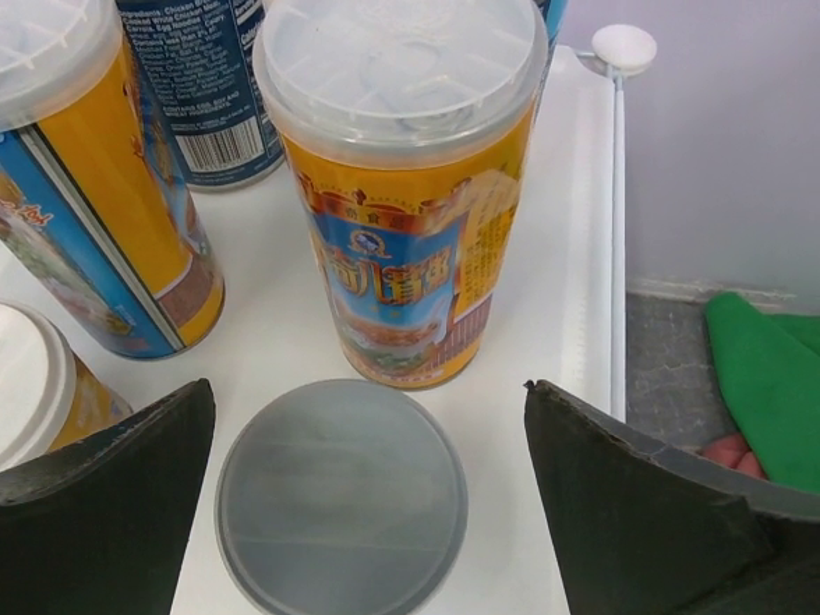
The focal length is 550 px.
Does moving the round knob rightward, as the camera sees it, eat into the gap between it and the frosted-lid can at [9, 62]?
no
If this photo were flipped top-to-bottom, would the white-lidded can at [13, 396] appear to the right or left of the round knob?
left
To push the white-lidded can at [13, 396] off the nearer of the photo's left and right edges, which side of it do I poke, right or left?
right
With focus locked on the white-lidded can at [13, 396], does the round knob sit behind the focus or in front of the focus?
behind the focus
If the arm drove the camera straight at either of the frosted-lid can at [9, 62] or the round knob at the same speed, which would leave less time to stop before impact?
the frosted-lid can
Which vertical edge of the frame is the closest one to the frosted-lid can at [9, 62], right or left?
left
